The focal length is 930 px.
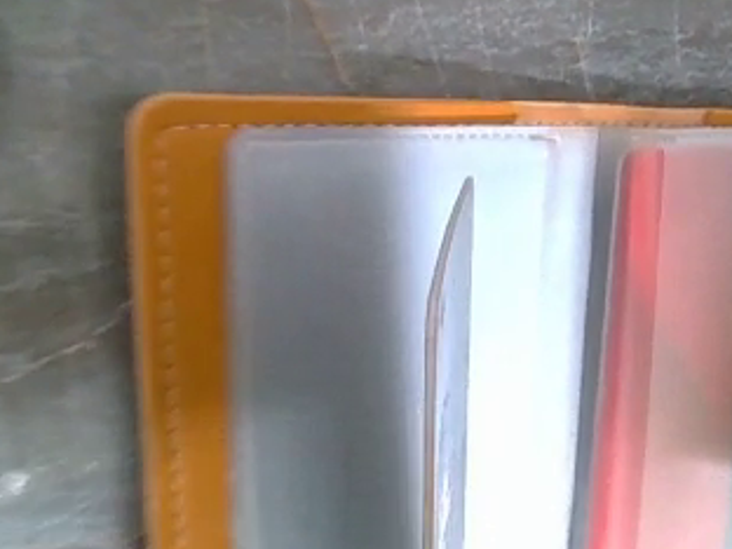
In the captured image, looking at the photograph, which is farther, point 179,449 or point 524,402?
point 524,402

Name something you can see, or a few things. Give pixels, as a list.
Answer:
- thin credit card (444, 416)

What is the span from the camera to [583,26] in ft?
0.501

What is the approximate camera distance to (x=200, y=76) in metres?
0.127

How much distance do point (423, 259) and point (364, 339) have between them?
15mm

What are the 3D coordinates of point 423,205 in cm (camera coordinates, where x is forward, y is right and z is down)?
(13.8, 0.9, -1.0)

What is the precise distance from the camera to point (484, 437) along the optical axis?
0.149 metres

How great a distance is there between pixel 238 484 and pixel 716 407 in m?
0.094

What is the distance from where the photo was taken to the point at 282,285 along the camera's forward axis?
0.437ft

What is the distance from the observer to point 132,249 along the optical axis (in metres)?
0.124

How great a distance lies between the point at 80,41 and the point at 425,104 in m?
0.047

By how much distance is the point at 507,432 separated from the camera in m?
0.152

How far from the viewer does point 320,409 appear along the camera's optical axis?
5.47 inches

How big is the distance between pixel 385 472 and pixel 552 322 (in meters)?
0.037

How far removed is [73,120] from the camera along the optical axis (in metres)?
0.121

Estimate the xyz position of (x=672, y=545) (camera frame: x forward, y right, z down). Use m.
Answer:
(0.174, 0.060, 0.053)

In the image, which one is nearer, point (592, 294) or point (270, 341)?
point (270, 341)
